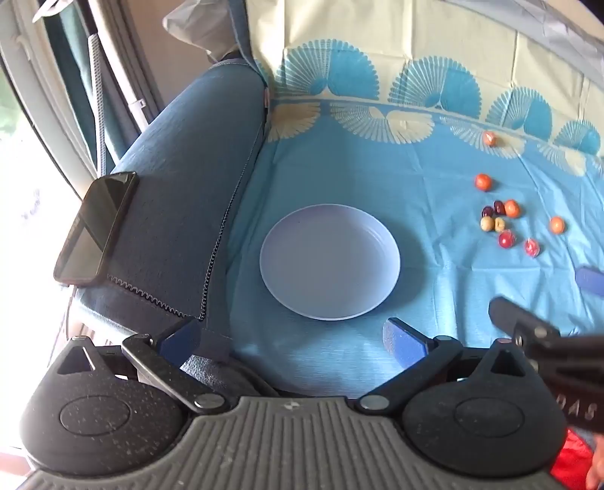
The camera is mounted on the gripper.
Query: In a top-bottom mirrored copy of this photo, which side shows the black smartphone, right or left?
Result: left
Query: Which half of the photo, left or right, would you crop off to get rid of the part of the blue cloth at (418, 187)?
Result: right
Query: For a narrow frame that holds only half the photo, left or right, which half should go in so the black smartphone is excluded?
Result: right
